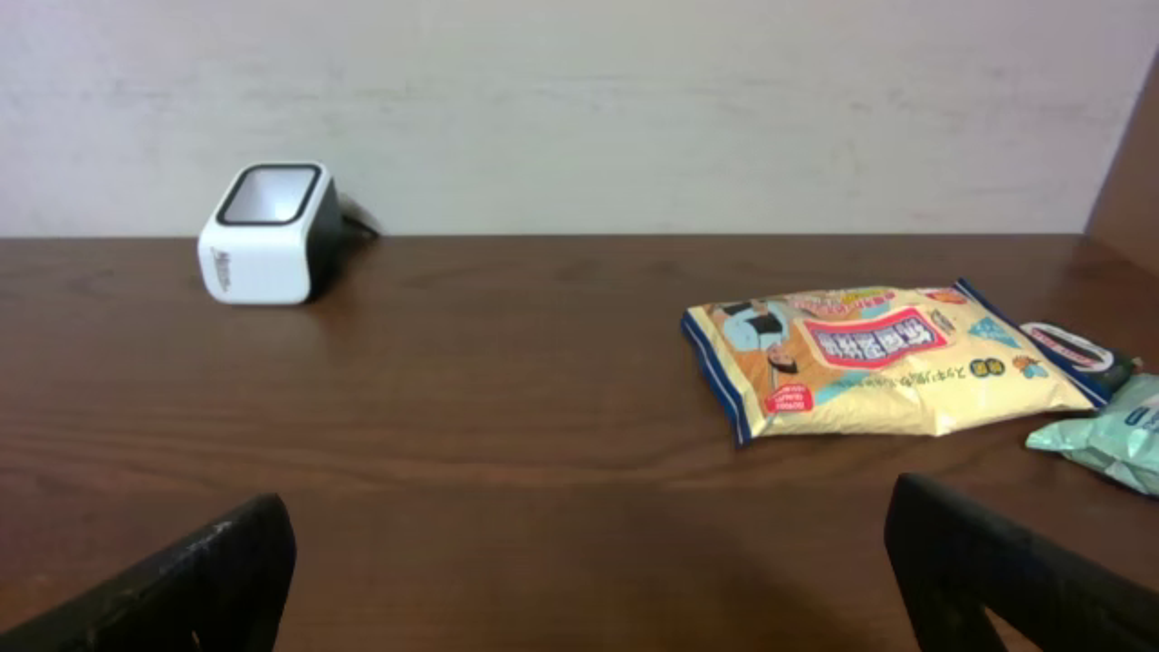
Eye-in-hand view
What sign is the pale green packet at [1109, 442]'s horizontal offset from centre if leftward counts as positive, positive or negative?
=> negative
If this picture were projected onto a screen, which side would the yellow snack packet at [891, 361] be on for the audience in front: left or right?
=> right
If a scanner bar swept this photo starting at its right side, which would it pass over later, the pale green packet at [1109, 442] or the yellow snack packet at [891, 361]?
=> the yellow snack packet
